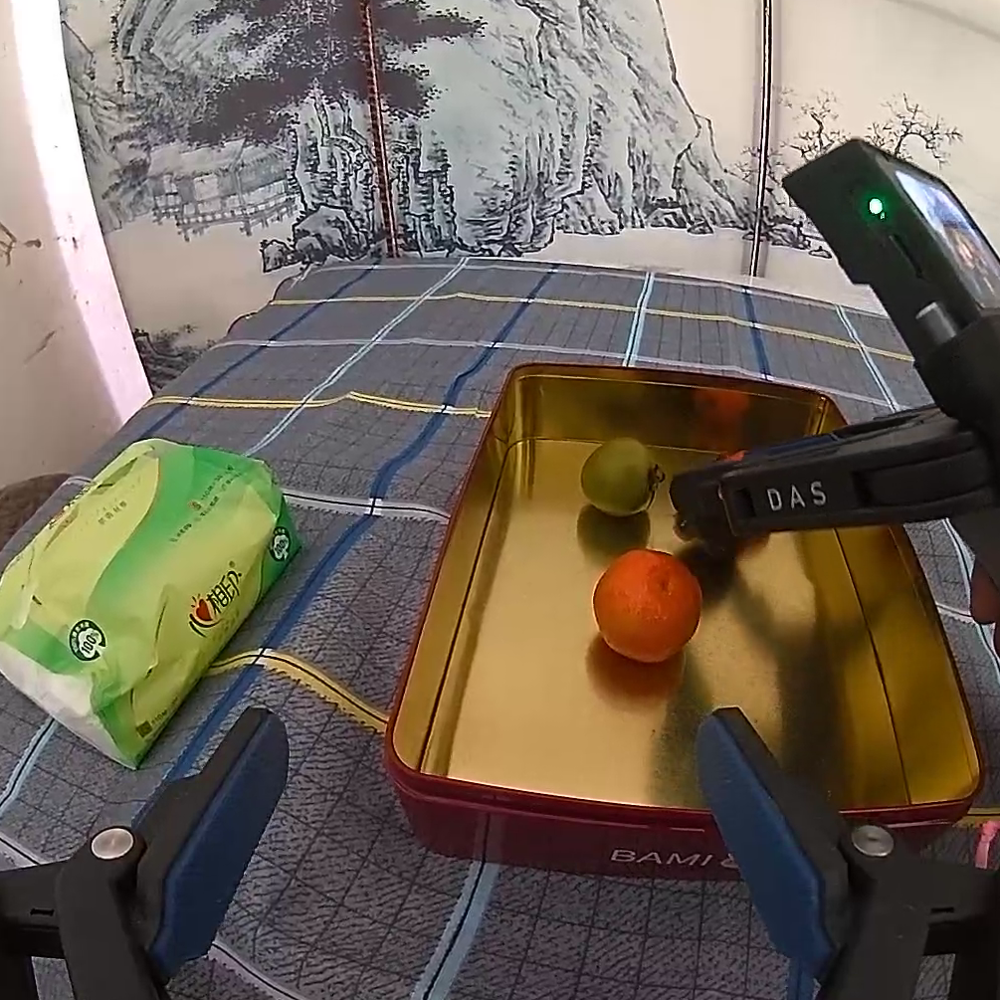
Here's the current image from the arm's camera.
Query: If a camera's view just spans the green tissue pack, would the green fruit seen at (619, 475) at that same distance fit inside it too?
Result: yes
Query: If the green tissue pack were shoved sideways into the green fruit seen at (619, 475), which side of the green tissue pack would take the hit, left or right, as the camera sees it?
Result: right
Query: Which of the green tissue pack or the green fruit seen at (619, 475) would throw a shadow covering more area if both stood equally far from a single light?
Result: the green tissue pack
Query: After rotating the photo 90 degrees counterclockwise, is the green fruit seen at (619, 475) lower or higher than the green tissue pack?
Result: higher
